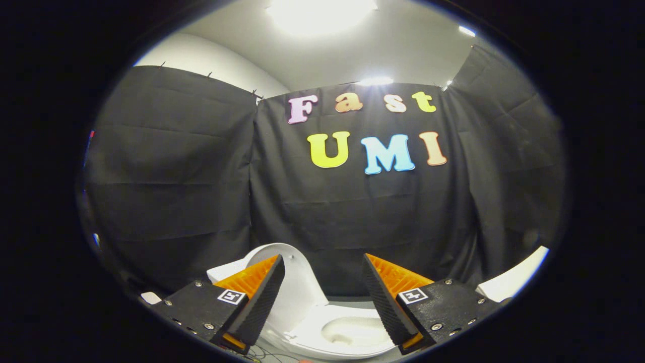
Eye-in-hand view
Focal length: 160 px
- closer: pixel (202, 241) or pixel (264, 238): pixel (202, 241)
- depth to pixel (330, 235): 1071 millimeters
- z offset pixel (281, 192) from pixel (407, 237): 209 millimeters
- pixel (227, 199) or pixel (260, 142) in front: pixel (227, 199)
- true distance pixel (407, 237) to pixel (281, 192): 965 millimeters
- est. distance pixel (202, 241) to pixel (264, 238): 479 millimeters
